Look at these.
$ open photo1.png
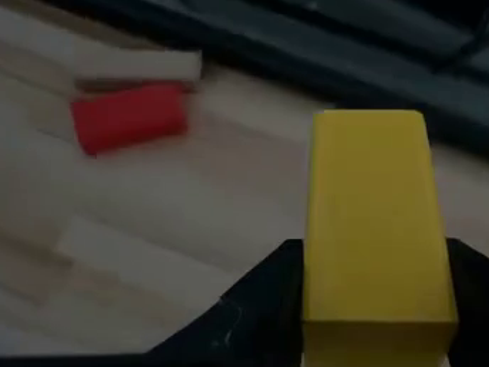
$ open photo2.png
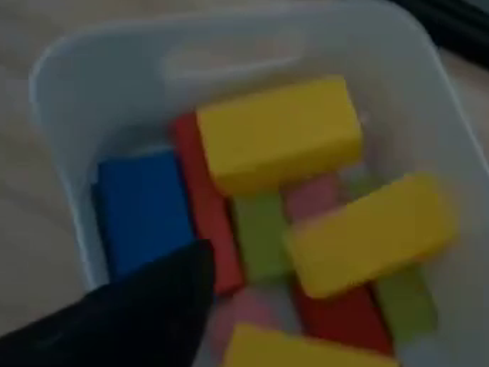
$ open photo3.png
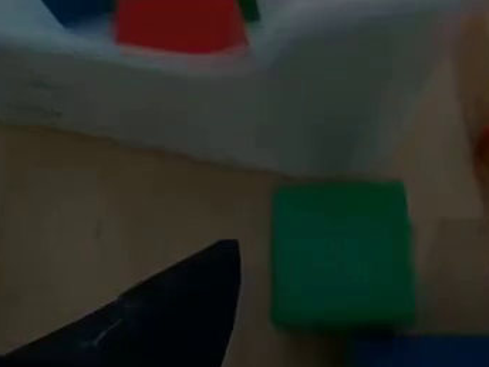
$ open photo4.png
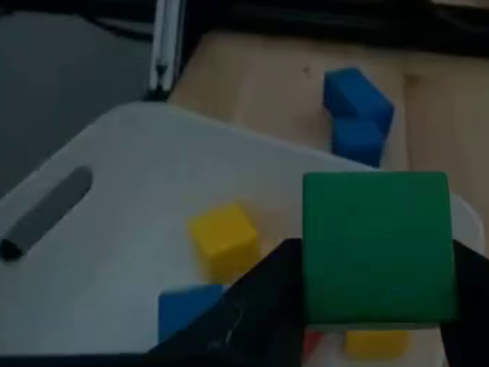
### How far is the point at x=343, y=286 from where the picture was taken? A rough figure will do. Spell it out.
eighty-one millimetres

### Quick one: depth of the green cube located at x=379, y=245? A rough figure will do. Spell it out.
eighty-one millimetres

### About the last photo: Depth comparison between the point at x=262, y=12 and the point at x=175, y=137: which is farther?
the point at x=262, y=12

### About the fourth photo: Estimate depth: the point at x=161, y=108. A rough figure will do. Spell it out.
two hundred fifty-six millimetres

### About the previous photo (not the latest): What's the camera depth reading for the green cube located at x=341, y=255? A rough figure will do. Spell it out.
ninety-nine millimetres

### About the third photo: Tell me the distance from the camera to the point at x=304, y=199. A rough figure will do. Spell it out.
one hundred five millimetres

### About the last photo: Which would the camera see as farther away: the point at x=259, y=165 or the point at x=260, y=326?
the point at x=259, y=165

